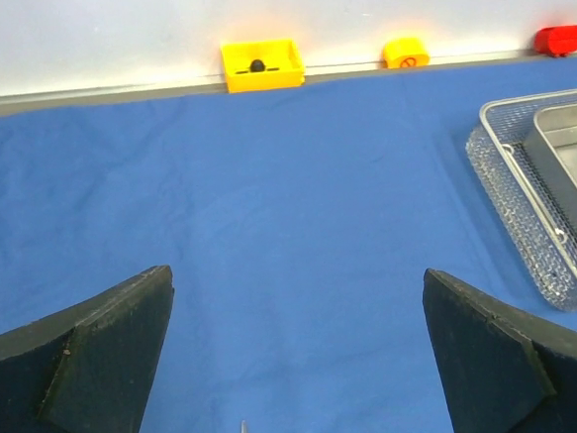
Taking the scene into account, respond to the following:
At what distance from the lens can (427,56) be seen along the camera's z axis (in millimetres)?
617

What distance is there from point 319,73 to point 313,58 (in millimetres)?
23

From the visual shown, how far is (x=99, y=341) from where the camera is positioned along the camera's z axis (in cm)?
9.8

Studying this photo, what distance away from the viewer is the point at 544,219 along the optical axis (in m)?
0.414

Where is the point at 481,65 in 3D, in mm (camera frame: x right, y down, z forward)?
(288, -224, 629)

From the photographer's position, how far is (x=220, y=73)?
0.607 m

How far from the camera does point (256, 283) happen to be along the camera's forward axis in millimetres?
441

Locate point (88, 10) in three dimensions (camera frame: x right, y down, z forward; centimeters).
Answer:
(-23.1, -23.8, 50.5)

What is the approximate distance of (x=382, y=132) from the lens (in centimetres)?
55.3

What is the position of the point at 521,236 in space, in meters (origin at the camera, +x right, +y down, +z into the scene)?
(0.253, 0.022, 0.453)

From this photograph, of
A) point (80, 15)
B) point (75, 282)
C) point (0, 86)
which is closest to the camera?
point (75, 282)

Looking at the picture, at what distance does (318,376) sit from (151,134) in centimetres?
34.6

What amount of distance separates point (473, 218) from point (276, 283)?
9.58 inches

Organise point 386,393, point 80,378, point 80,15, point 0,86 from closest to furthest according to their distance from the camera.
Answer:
point 80,378
point 386,393
point 80,15
point 0,86

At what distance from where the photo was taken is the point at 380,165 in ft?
1.726

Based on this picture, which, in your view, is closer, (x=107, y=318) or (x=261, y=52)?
(x=107, y=318)

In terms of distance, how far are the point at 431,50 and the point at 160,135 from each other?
420 mm

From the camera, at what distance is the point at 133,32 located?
0.538 meters

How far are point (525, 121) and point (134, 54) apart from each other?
0.507 meters

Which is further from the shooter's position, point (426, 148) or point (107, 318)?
point (426, 148)

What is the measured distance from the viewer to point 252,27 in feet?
1.850

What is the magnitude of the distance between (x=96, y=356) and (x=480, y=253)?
453 mm

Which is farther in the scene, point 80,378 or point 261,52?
point 261,52
